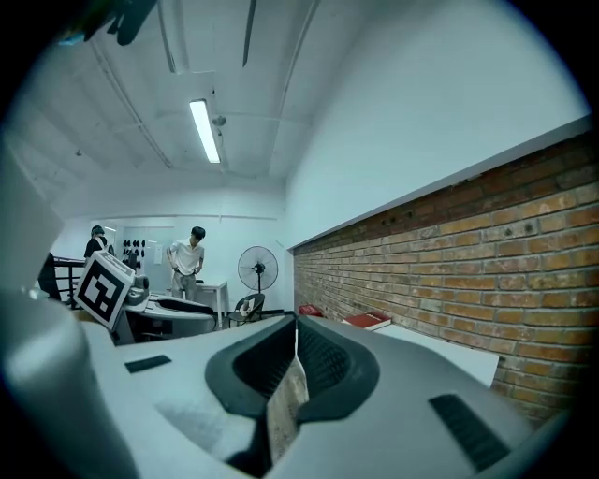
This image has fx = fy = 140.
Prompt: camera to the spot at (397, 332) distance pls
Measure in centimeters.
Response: 56.7 centimeters

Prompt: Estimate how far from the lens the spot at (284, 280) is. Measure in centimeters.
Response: 286.9 centimeters

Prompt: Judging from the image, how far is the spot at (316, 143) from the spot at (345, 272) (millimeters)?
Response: 1492 millimeters

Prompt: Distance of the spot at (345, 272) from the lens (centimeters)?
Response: 117.5 centimeters

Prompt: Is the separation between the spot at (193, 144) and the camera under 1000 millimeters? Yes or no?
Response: no

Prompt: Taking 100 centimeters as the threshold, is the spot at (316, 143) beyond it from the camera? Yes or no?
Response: yes

